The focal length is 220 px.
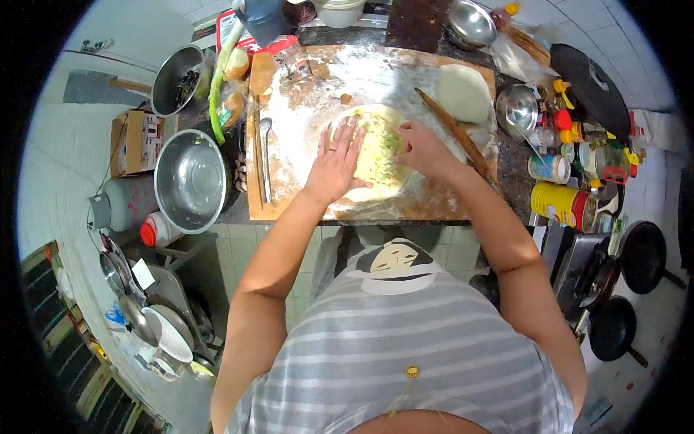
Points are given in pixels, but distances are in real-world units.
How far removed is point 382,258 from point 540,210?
1.766 ft

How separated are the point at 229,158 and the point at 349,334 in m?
0.453

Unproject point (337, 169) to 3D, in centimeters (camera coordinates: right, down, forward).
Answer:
(-3.5, -8.5, 38.2)

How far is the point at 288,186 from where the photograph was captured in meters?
0.448

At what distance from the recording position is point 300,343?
0.181 metres

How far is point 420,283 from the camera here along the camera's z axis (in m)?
0.219

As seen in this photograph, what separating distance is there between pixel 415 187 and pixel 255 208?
13.79 inches

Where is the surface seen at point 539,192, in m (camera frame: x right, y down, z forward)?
(0.527, -0.074, 0.481)

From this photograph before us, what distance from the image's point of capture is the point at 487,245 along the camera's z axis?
29.5 centimetres

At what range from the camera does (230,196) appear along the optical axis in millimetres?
465

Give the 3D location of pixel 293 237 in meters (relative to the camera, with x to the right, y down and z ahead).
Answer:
(-0.098, 0.030, 0.330)

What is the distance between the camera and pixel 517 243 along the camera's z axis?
0.253 m

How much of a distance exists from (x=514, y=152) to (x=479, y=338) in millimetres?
545

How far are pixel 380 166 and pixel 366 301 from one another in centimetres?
27.2

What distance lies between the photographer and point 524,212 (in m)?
0.519

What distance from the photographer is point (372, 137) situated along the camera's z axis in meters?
0.392

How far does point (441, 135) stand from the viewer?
451mm
